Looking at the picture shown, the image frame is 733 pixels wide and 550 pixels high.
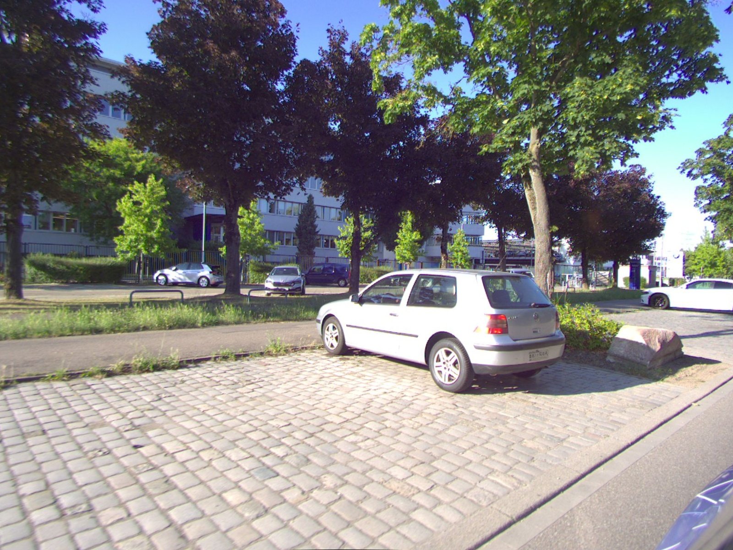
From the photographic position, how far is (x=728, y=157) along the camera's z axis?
101 ft

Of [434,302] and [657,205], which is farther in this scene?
[657,205]

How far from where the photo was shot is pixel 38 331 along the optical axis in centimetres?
738

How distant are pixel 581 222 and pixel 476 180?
44.6 ft

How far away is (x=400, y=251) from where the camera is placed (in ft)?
144

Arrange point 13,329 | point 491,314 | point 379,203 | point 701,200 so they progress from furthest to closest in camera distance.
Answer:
1. point 701,200
2. point 379,203
3. point 13,329
4. point 491,314

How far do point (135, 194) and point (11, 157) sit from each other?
55.0 ft

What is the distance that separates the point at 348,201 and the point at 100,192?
2482 centimetres

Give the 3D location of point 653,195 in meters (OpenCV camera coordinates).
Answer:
(24.63, -6.58, 40.21)

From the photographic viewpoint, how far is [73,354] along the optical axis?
6028 millimetres

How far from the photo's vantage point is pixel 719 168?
29.5 metres

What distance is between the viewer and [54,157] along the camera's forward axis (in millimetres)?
12460

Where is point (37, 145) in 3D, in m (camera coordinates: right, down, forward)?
(-8.60, -3.25, 11.49)

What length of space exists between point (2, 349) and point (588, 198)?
110 ft

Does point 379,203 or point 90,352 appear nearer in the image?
point 90,352

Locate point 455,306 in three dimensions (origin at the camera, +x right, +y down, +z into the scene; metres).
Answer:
(1.07, 0.37, 5.56)

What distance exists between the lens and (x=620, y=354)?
7710 mm

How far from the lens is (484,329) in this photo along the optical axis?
5.26 metres

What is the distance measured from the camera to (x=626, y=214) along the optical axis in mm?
38388

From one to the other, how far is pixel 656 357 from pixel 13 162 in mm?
15439

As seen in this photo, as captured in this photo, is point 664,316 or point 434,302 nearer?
point 434,302

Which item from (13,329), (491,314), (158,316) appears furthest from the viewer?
(158,316)

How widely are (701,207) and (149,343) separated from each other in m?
36.6
